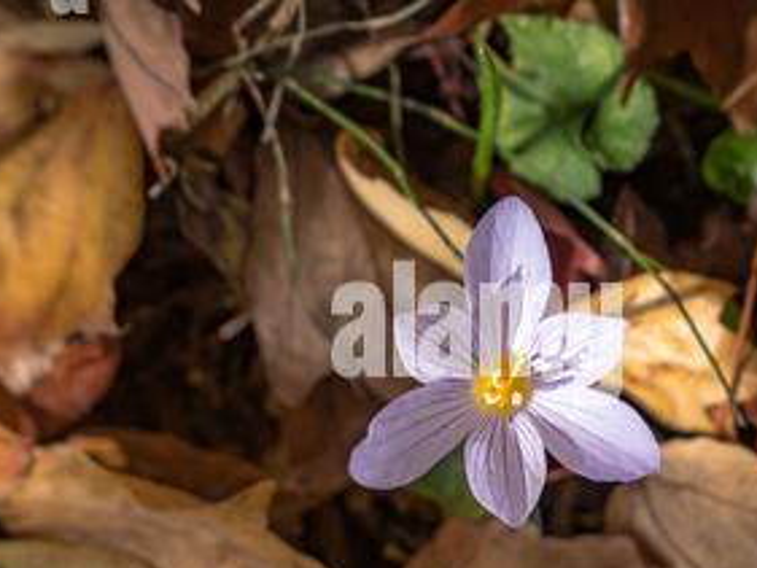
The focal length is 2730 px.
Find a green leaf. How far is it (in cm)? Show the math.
Location: (569, 106)
Endpoints: (542, 17), (596, 195)
Apparent size = √((596 − 542)² + (195 − 17)²) = 186 px
True size ≈ 3.3 cm
Distance from the camera = focal length × true size / apparent size = 2730 × 3.3 / 186 = 48.4 cm
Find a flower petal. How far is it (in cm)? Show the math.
Location: (507, 278)
Endpoints: (505, 351), (510, 197)
Apparent size = √((510 − 505)² + (351 − 197)²) = 154 px
True size ≈ 2.4 cm
Distance from the camera = focal length × true size / apparent size = 2730 × 2.4 / 154 = 42.5 cm
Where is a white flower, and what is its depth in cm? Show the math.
Location: (507, 383)
Endpoints: (486, 507), (526, 205)
Apparent size = √((526 − 486)² + (507 − 205)²) = 305 px
True size ≈ 4.8 cm
Distance from the camera = focal length × true size / apparent size = 2730 × 4.8 / 305 = 43.0 cm
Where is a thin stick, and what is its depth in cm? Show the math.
Location: (672, 297)
Endpoints: (585, 203), (747, 426)
Apparent size = √((747 − 585)² + (426 − 203)²) = 276 px
True size ≈ 4.9 cm
Distance from the camera = focal length × true size / apparent size = 2730 × 4.9 / 276 = 48.5 cm
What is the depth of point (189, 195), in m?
0.49
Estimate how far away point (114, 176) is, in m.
0.49
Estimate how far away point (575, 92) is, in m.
0.48
